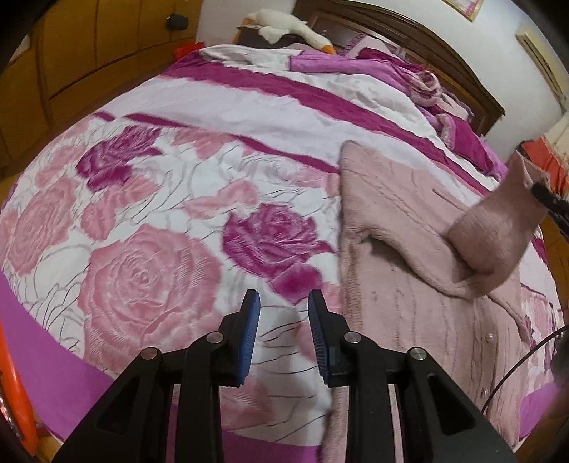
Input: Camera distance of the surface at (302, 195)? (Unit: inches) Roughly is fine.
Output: 9 in
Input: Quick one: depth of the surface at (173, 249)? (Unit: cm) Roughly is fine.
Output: 15 cm
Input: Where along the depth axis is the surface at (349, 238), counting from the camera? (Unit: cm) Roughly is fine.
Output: 19 cm
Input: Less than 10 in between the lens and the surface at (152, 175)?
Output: Yes
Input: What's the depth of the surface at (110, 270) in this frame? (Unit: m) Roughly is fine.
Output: 0.12 m
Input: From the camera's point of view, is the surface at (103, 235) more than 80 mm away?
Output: Yes
